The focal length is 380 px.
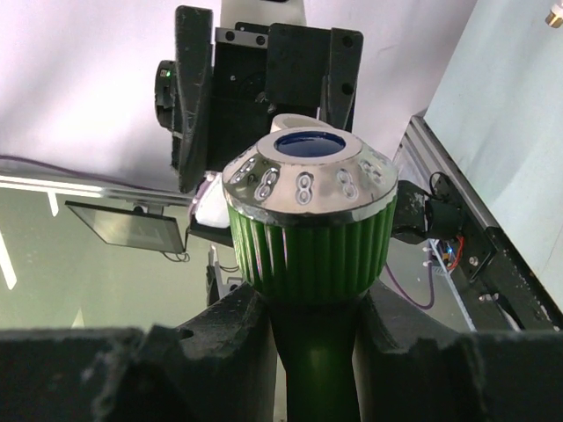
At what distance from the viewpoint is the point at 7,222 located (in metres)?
1.23

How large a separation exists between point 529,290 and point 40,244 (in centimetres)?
138.2

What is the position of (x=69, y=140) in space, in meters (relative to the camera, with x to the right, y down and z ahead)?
(-0.444, -0.150, 0.838)

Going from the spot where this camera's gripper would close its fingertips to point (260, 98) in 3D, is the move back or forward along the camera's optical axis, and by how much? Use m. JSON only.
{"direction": "forward", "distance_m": 0.111}

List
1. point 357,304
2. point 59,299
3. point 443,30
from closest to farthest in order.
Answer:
point 357,304 < point 443,30 < point 59,299

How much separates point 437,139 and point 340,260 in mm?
735

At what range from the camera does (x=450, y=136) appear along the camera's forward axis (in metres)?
0.67

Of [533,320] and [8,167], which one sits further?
[8,167]

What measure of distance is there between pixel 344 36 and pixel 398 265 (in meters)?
0.65

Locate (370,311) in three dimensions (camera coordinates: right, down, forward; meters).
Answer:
(0.021, 0.023, 0.085)

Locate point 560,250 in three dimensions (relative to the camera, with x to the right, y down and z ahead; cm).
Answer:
(32.7, 4.6, 41.2)

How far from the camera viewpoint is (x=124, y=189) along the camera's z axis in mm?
903

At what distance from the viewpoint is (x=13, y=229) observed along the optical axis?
124.7cm

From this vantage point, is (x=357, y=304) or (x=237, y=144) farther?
(x=237, y=144)

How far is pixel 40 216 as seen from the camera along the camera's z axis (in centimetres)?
120.8

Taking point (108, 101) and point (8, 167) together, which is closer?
point (108, 101)

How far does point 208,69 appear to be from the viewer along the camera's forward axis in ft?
0.74

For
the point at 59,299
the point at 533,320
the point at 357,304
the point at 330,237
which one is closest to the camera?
the point at 330,237

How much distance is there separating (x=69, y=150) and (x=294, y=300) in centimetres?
91.2

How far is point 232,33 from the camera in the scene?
25.1cm

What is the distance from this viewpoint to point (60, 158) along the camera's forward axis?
0.87 meters

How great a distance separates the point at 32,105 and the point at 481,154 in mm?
844

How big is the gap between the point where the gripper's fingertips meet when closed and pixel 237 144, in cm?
13.3

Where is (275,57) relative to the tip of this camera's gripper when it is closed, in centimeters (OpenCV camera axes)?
(-1.6, -11.8, 9.9)

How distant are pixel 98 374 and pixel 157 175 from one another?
3.012ft

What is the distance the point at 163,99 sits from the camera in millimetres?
327

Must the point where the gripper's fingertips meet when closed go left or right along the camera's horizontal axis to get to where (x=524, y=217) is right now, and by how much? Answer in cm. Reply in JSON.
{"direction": "right", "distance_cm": 30.9}
